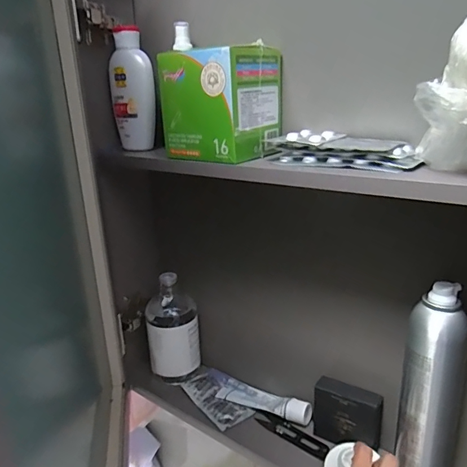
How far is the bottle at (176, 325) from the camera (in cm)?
62.6
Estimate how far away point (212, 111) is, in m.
0.407
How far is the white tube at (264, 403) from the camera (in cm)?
58.0
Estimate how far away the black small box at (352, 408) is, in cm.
50.1
